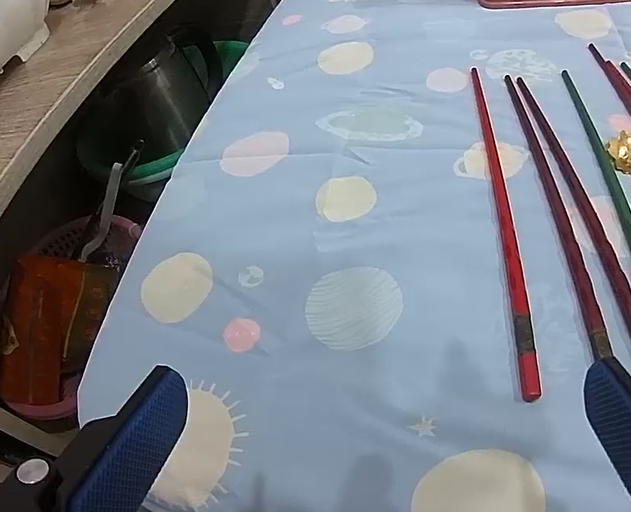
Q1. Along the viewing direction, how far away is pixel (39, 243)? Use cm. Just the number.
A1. 62.9

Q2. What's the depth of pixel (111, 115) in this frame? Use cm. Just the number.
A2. 63.6

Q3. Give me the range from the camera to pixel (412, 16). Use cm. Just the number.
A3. 39.2

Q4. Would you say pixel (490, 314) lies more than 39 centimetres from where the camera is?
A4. nope

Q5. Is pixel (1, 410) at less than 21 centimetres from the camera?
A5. nope

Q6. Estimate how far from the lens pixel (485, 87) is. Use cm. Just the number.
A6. 30.7

